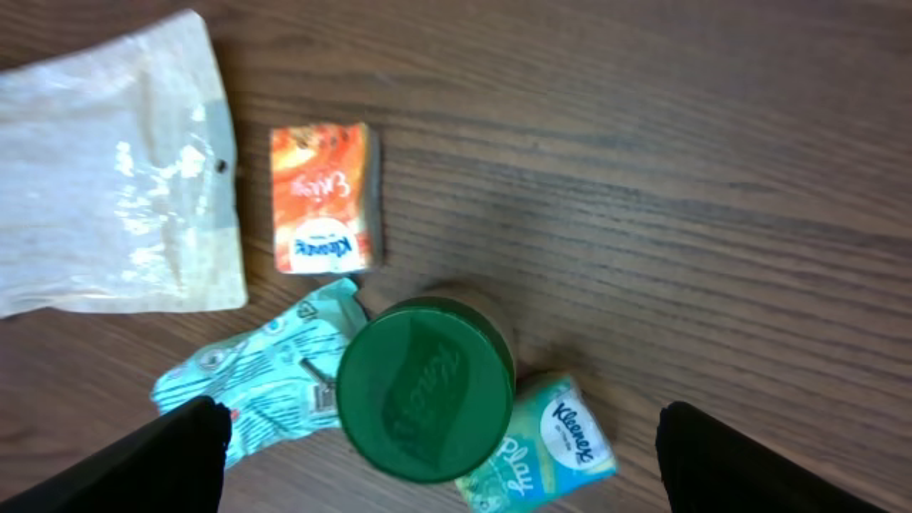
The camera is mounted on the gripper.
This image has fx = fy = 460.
length (the small orange packet at (324, 154)) - 3 in
the small orange packet at (324, 154)_width - 2 in
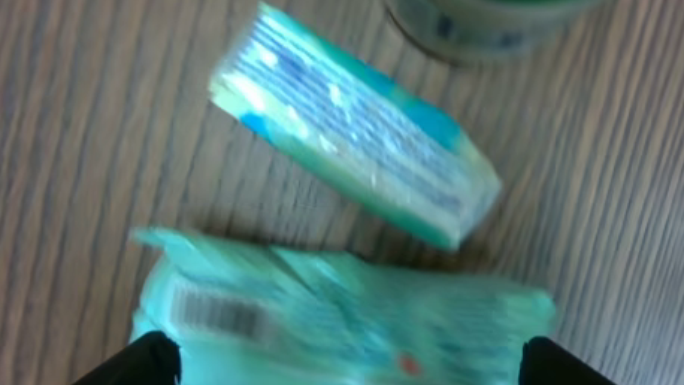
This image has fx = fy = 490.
length (the barcode) - 1 in
